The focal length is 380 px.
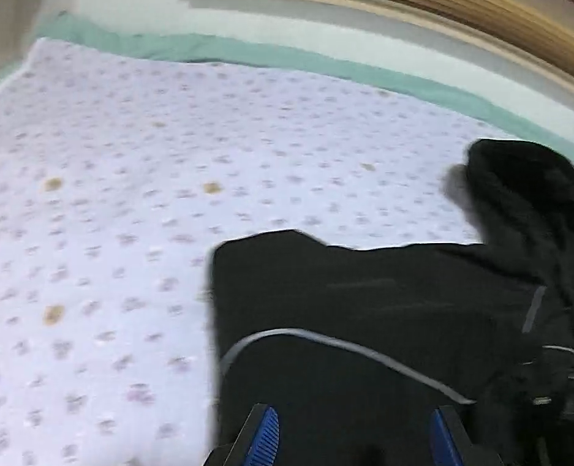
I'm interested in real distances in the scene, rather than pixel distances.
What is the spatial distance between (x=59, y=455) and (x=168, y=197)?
0.909 ft

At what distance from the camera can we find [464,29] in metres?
0.695

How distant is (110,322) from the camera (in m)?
0.266

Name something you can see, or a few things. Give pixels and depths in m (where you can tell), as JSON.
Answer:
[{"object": "bed", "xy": [59, 262], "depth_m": 0.309}, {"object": "hood", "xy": [538, 201], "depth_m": 0.499}, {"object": "black jacket", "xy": [366, 337]}]

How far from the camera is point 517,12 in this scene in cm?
64.0

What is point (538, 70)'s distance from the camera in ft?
2.330

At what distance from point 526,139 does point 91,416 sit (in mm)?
965

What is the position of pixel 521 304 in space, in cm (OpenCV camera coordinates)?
(24.2, 6.7, 33.4)

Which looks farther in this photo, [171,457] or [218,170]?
[218,170]

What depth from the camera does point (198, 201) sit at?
0.400 m

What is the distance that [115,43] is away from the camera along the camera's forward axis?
27.95 inches

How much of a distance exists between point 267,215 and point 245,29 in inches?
23.20

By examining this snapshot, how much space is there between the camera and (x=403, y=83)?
2.538 feet

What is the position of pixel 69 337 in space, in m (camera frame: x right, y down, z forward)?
(-0.172, 0.069, 0.251)

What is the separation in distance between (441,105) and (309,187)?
49.1 cm

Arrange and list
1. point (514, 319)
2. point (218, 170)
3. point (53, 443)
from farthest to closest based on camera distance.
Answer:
point (218, 170), point (514, 319), point (53, 443)

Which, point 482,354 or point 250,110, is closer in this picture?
point 482,354

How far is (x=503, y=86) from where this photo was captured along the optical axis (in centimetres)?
78.2
